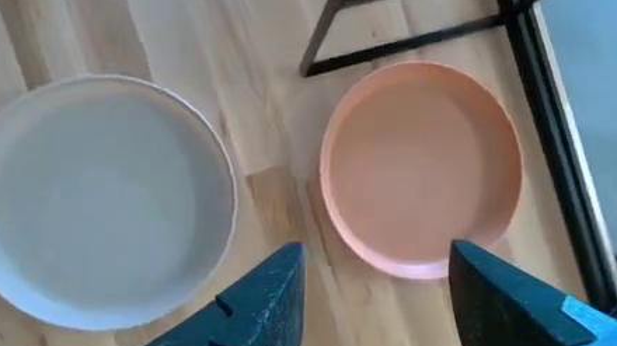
I want to know how far the point at <490, 299> is from the salmon plate located at <421, 185>. A rough figure will do.
0.33 m
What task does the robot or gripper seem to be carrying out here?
It seems to be reaching toward the dishes on the table, perhaps to pick one up or place something in it.
Would you say the point at <490, 299> is behind the salmon plate located at <421, 185>, depth-wise, from the camera's view?
Nope
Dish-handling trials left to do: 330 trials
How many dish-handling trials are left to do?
There are 330 trials left to do.
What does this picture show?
A wooden surface seen from above holds two round, shallow dishes, one pale grey-white and one pinkish-orange, with dark gripper fingers at the bottom edge and a black frame at the upper right.
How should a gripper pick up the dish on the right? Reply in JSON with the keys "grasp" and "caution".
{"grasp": "pinch the raised rim with one finger inside and one outside", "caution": "keep it level and avoid bumping the black frame beside it"}
